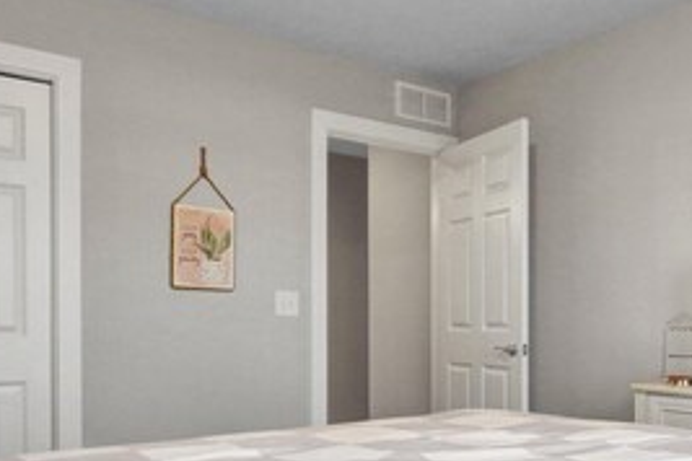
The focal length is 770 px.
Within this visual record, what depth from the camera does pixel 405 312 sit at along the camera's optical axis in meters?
5.43

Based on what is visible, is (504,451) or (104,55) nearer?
(504,451)

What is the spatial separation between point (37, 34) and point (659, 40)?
275 cm

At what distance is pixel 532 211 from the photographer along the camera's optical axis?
4.25 m

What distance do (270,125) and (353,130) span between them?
19.5 inches

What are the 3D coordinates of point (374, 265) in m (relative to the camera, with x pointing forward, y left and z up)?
(5.57, -0.23, -0.27)

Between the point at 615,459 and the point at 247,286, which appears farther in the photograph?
the point at 247,286

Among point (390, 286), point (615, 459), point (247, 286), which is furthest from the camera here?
point (390, 286)

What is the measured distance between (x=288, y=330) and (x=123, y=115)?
50.4 inches

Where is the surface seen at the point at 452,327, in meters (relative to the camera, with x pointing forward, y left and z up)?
(4.36, -0.63, -0.57)

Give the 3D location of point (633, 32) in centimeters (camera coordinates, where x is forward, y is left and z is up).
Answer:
(376, -141, 95)

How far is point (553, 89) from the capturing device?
13.6ft

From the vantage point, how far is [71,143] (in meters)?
3.44

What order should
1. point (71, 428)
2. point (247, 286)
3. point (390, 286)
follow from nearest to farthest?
point (71, 428) → point (247, 286) → point (390, 286)

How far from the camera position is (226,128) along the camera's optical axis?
3.90 m

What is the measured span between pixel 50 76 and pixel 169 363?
1.32 m

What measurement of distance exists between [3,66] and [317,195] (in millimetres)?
1514

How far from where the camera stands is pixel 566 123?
4.08 metres

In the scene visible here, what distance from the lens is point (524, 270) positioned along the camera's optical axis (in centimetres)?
383

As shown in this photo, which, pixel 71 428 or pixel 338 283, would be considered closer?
pixel 71 428

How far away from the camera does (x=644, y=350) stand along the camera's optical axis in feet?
11.5

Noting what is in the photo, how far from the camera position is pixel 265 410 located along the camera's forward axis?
386 centimetres

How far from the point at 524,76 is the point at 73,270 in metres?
2.57
